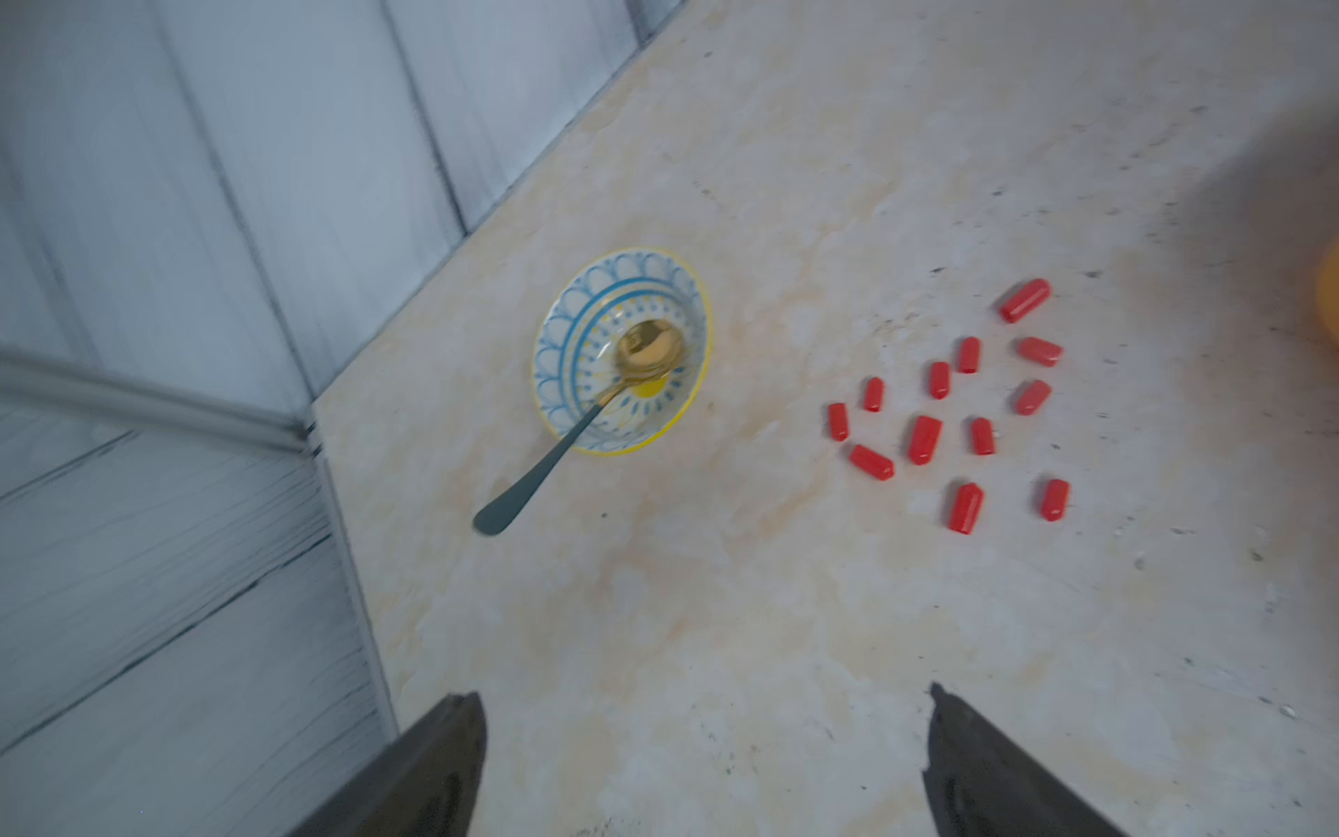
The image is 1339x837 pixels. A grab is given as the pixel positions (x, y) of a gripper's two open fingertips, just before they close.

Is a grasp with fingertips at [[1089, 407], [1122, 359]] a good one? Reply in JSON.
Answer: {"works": false, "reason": "misses"}

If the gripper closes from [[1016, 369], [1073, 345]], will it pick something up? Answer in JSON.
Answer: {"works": false, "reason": "slips"}

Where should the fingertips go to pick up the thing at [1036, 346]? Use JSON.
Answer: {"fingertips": [[1019, 382], [1055, 327]]}

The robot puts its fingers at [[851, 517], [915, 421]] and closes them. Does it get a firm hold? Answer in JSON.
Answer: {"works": false, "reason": "blocked"}

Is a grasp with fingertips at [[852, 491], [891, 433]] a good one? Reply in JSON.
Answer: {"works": true}

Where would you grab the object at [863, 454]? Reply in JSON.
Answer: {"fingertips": [[855, 492], [888, 434]]}

